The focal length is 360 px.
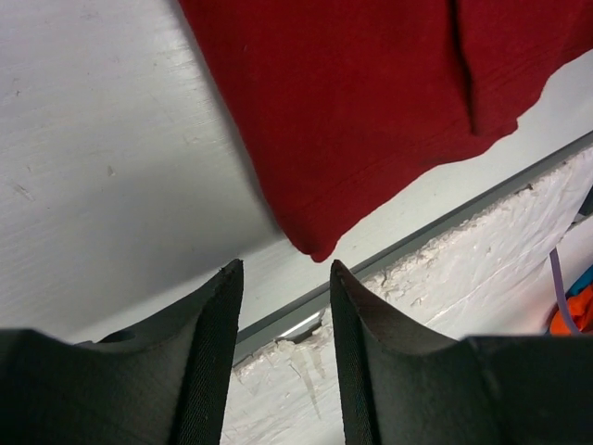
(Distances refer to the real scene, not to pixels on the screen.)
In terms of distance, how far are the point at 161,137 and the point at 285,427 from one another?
23.2 cm

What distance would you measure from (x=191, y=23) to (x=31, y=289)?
10.0cm

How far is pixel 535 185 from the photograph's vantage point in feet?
0.828

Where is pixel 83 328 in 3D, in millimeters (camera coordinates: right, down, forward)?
(-84, 40, 138)

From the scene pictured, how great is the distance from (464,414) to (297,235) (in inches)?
4.61

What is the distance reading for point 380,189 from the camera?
0.159m

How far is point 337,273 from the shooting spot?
135 millimetres

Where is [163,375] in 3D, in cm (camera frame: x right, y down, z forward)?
(-2.5, 2.7, 6.6)

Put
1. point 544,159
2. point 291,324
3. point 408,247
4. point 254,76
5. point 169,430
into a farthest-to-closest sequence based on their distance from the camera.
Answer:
point 544,159
point 408,247
point 291,324
point 254,76
point 169,430

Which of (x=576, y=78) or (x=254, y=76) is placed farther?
(x=576, y=78)

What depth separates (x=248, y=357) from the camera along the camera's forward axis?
19.3 centimetres

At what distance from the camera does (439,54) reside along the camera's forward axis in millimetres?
140

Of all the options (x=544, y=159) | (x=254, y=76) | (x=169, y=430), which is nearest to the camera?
(x=169, y=430)

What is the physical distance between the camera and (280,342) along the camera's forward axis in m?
0.200

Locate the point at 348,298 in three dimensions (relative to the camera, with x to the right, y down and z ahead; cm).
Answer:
(1.4, 2.2, 10.8)

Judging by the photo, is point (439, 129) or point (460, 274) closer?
point (439, 129)

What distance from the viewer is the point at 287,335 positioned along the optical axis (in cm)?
20.1

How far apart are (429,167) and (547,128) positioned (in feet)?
0.405

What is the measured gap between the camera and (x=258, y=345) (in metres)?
0.195

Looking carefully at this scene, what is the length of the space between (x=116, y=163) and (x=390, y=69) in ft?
0.332

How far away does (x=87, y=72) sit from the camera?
95 millimetres

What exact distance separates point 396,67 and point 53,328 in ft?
0.524
